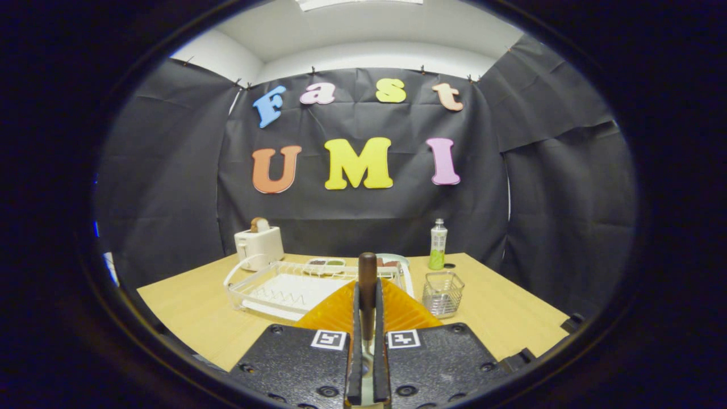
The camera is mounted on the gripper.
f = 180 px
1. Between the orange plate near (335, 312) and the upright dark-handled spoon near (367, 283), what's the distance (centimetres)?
~3.9 centimetres
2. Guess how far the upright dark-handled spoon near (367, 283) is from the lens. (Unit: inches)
~4.8 inches
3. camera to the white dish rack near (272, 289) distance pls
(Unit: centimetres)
~41.1 centimetres
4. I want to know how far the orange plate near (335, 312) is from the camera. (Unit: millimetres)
~88 millimetres
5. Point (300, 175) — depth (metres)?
~0.897 metres
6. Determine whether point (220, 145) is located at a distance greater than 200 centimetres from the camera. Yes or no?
no
